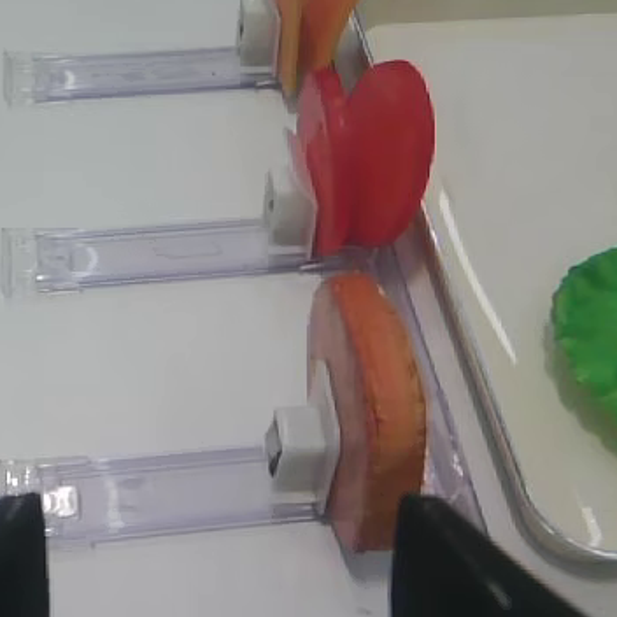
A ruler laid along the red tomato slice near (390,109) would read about 7.8 cm.
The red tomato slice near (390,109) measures 3.2 cm across.
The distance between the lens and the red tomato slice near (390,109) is 36.5 cm.
